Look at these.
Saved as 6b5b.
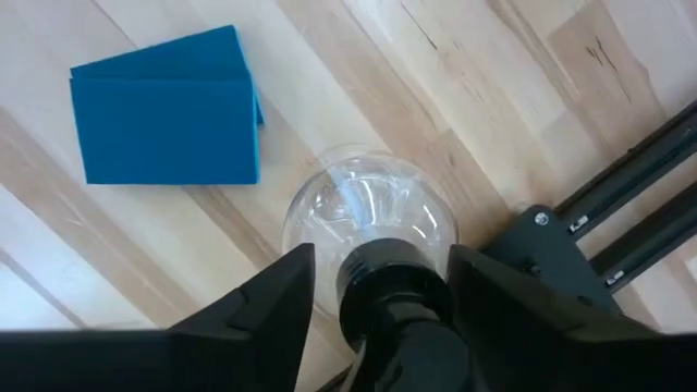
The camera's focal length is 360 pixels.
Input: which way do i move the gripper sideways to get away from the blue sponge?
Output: right
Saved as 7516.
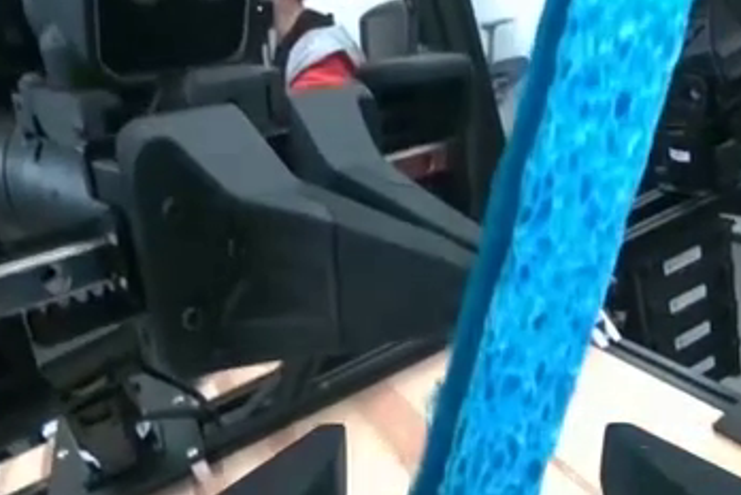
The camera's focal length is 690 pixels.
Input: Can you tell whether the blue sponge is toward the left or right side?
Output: right
